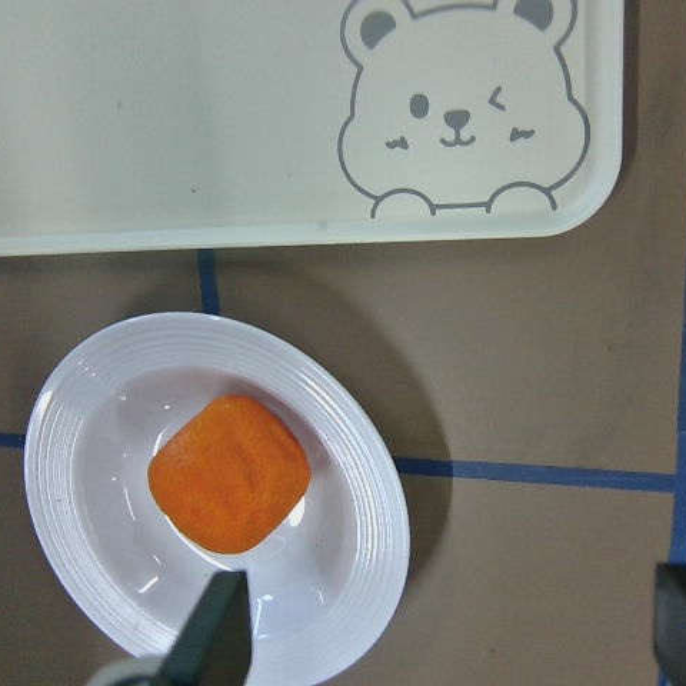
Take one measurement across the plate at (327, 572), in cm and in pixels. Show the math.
Actual span ~ 21.8 cm
Edges: (26, 446), (407, 546)
Apparent span = sqrt((407 - 26)**2 + (546 - 446)**2) = 394 px
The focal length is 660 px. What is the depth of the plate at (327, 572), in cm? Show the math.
Distance = focal length * actual span / apparent span = 660 * 21.8 / 394 = 36.5 cm
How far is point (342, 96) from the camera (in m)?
0.311
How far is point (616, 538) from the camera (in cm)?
33.6
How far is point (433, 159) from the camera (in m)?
0.308
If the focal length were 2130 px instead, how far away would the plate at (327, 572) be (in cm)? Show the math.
Distance = focal length * actual span / apparent span = 2130 * 21.8 / 394 = 117.9 cm
